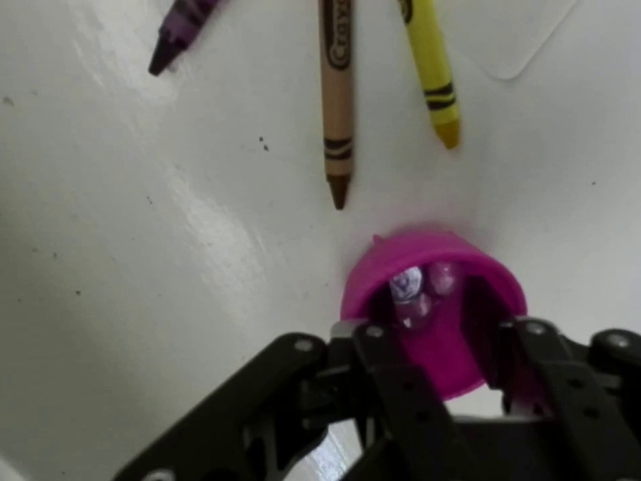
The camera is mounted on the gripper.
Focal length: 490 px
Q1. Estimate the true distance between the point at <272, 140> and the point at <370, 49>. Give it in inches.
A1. 1.5 inches.

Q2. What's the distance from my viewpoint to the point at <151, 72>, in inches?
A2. 5.1 inches.

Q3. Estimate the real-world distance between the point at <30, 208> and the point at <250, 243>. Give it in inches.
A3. 2.5 inches.

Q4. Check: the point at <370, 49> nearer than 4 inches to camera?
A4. No.

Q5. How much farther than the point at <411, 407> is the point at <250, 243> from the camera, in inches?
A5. 2.9 inches.

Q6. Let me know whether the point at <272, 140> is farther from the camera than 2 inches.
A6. Yes.

